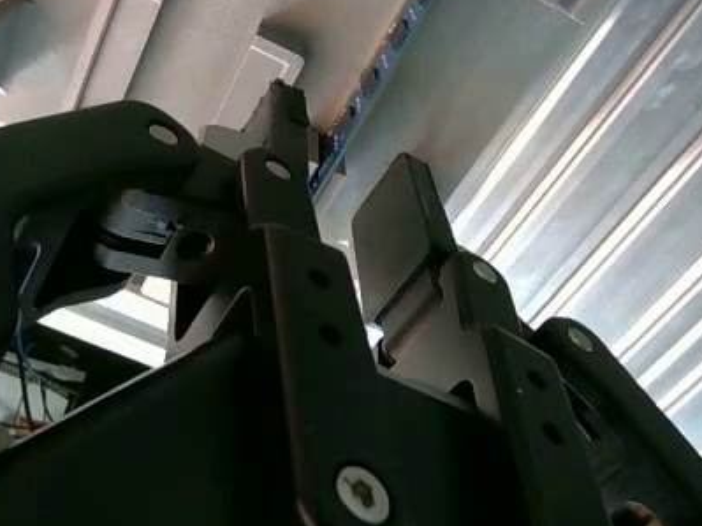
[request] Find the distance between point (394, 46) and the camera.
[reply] It's 219mm away.
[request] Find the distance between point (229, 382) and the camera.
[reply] It's 81mm away.
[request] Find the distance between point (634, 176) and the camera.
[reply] It's 264mm away.
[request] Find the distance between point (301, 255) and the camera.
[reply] It's 96mm away.
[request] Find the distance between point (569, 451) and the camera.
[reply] It's 92mm away.
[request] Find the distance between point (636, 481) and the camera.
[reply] It's 109mm away.
